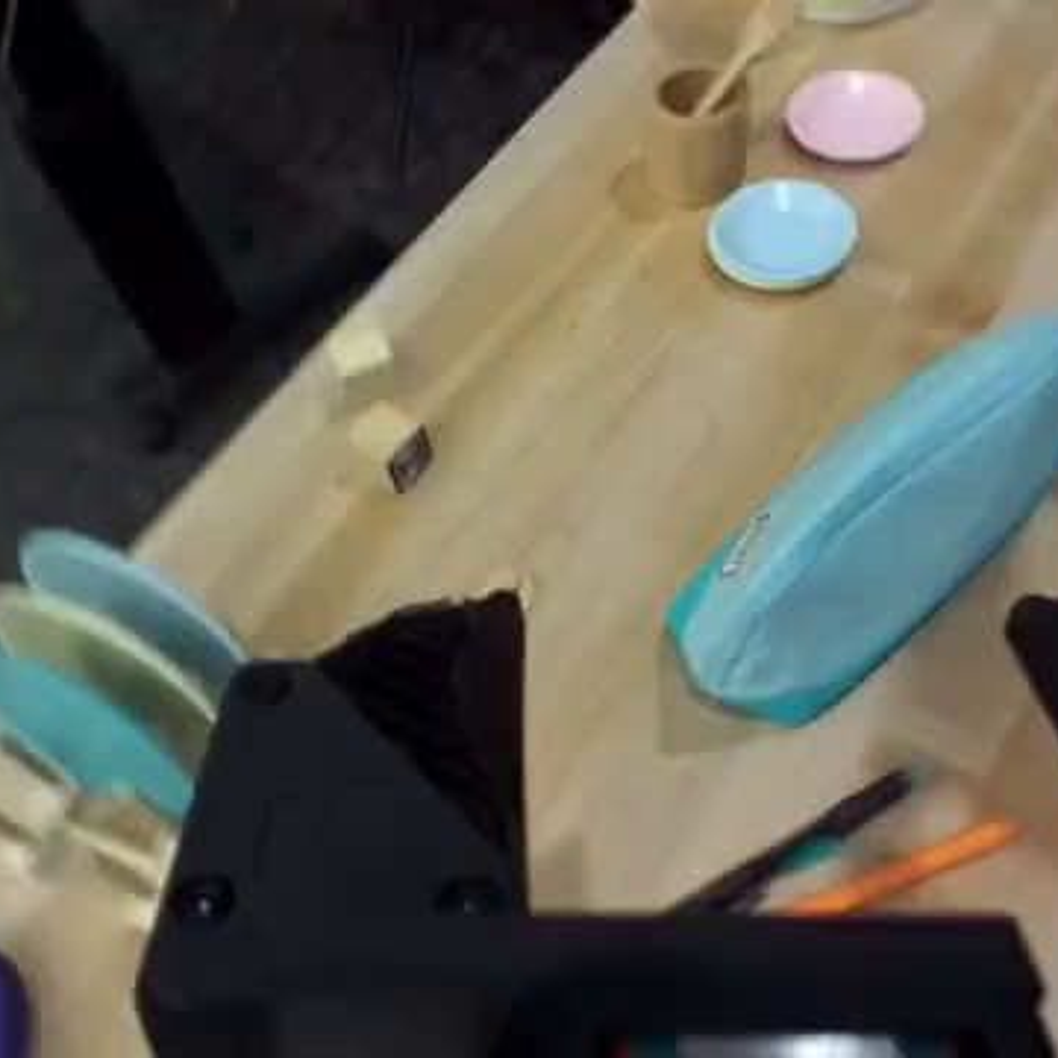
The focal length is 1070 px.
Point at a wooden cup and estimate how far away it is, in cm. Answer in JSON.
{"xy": [695, 145], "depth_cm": 59.3}
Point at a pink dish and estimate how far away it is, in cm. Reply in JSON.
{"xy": [859, 113], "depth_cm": 64.5}
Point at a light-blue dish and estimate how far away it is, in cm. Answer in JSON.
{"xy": [786, 230], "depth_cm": 59.9}
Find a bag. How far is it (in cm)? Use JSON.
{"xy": [924, 483], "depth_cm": 41.6}
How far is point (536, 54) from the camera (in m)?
2.113
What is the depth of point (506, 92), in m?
2.064
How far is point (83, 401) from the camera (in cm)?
180.1
